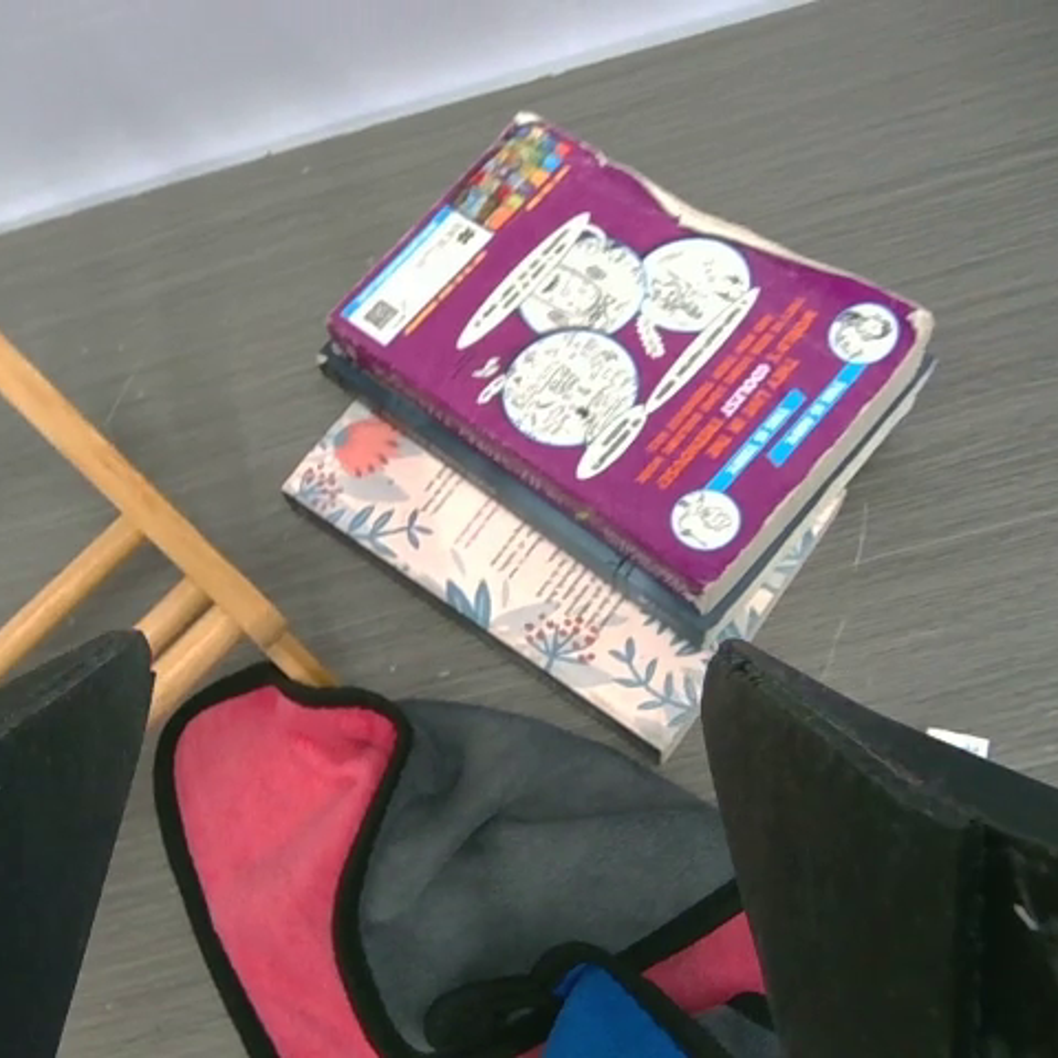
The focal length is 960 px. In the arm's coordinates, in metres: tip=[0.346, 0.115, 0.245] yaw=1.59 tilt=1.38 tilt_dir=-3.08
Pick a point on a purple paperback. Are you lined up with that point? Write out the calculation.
Purple paperback: pixel (640, 353)
Where the gripper would land if it went straight down: (551, 876)
Gap right in the image ≈ 0.048 m
Gap up in the image ≈ 0.179 m
Image right, in the arm's axes = (cos(yaw), sin(yaw)) = (cos(1.59), sin(1.59)) = (-0.019, 1.000)
Image up, in the arm's axes = (-sin(yaw), cos(yaw)) = (-1.000, -0.019)
Move = gap right * image right + gap up * image up = 0.048 * (-0.019, 1.000) + 0.179 * (-1.000, -0.019) = (-0.180, 0.045) m
Target = tip + move = (0.346, 0.115) + (-0.180, 0.045) = (0.166, 0.160) m
Distance to move = sqrt((-0.180)^2 + 0.045^2) = 0.186 m
Lined up (within 0.02 m)? 0.186 >= 0.02, so no
